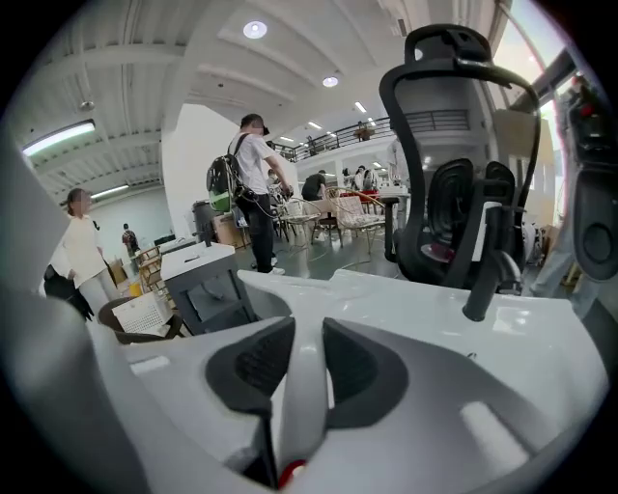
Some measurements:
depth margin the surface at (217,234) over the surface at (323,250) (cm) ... 40
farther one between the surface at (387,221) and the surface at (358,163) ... surface at (358,163)
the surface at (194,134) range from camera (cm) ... 196
